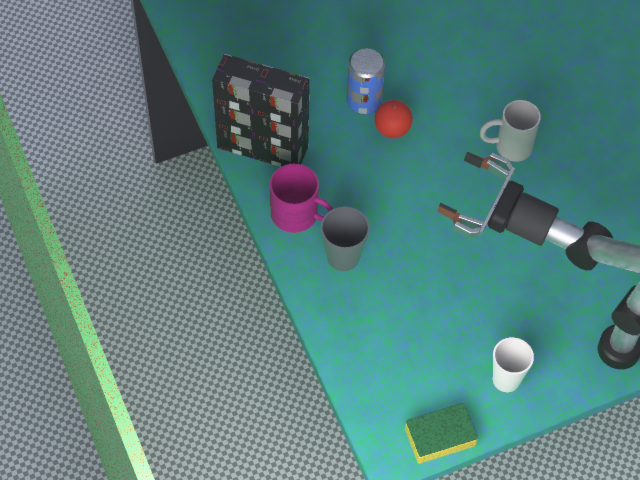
camera range to the sponge located at (441, 433) (m): 2.50
the cup located at (344, 237) range from camera (m): 2.70
the spot at pixel (415, 274) distance from viewpoint (m): 2.69
distance the spot at pixel (411, 314) to the cup located at (344, 237) (m): 0.18
camera depth of the mug located at (295, 198) (m): 2.76
the mug located at (295, 198) → the sponge located at (441, 433) length (m): 0.52
the spot at pixel (455, 228) observed depth (m): 2.54
